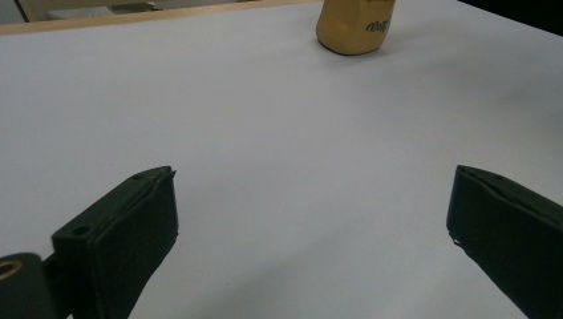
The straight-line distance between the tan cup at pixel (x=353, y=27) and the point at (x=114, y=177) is 26.9 centimetres.
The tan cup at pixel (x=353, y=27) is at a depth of 30.7 centimetres.
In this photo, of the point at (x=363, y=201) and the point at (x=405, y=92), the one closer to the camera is the point at (x=363, y=201).
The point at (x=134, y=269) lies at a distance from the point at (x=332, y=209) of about 12.3 centimetres.
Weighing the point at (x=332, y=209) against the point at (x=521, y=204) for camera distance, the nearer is the point at (x=521, y=204).
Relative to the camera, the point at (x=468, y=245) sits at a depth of 8.2 centimetres.
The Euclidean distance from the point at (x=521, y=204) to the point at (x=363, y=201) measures 11.3 centimetres.
